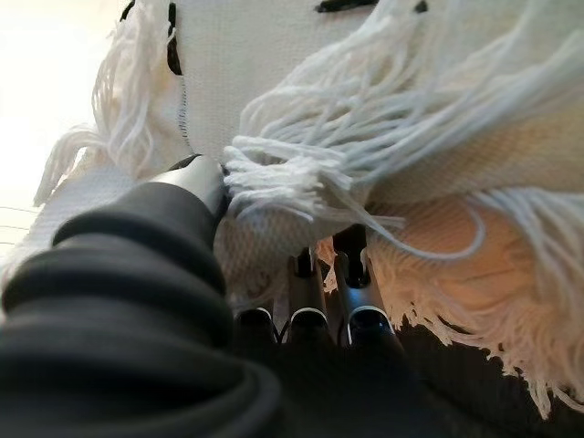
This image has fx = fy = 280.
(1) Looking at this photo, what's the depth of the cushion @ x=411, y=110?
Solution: 8.8 centimetres
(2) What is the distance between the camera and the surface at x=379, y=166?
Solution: 8.7 centimetres
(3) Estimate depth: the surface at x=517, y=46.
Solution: 8.1 centimetres
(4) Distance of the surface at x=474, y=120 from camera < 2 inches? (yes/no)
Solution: No
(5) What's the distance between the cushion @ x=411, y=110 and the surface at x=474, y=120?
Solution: 1.7 centimetres
